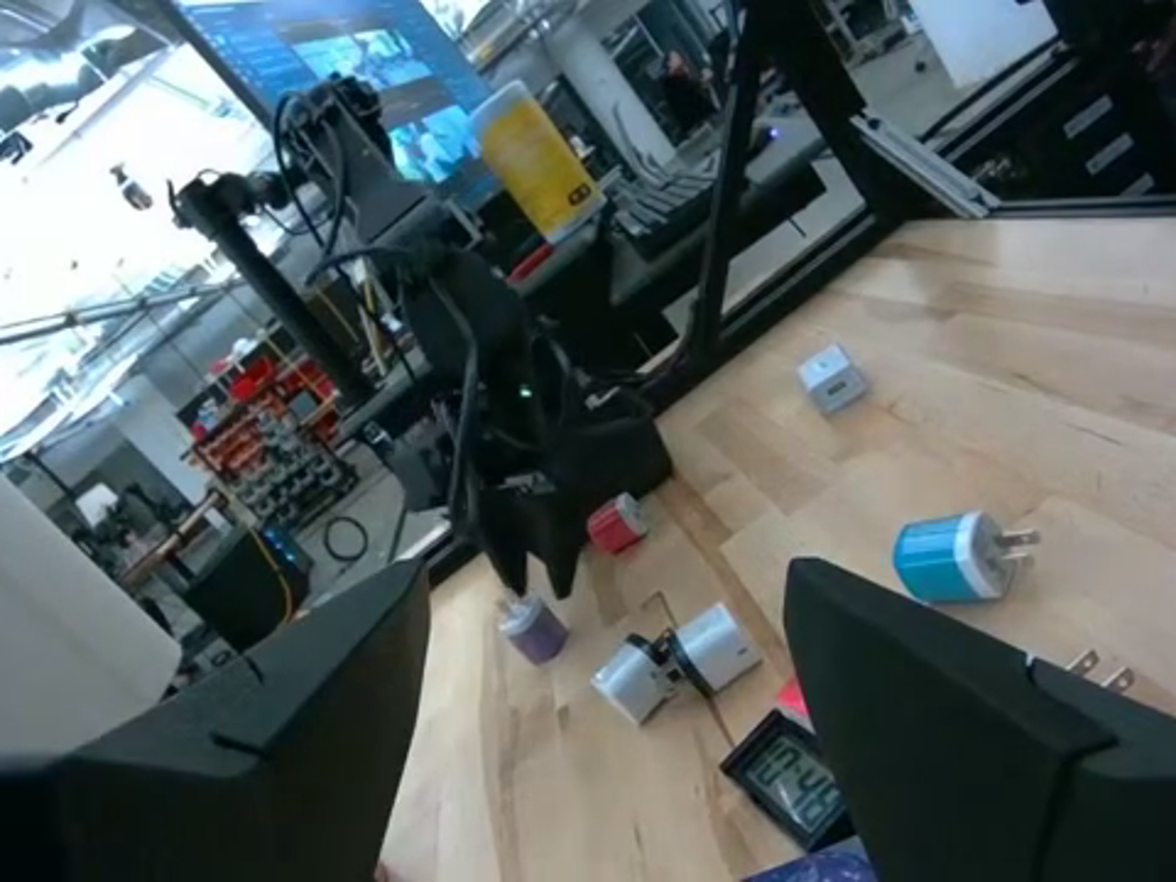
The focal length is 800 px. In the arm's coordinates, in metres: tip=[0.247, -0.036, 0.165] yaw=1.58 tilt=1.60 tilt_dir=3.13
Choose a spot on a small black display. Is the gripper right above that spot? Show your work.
Small black display: at (772, 763)
Going straight down, the gripper lands: below the picture
Error right in the picture ≈ -0.038 m
Error up in the picture ≈ 0.155 m
Picture right, in the arm's axes = (cos(yaw), sin(yaw)) = (cos(1.58), sin(1.58)) = (-0.009, 1.000)
Picture up, in the arm's axes = (-sin(yaw), cos(yaw)) = (-1.000, -0.009)
Move = error right × picture right + error up × picture up = -0.038 × (-0.009, 1.000) + 0.155 × (-1.000, -0.009) = (-0.155, -0.039) m
Target = tip + move = (0.247, -0.036) + (-0.155, -0.039) = (0.092, -0.075) m
Length of the move = √((-0.155)² + (-0.039)²) = 0.160 m
Lined up (within 0.02 m)? 0.160 ≥ 0.02, so no
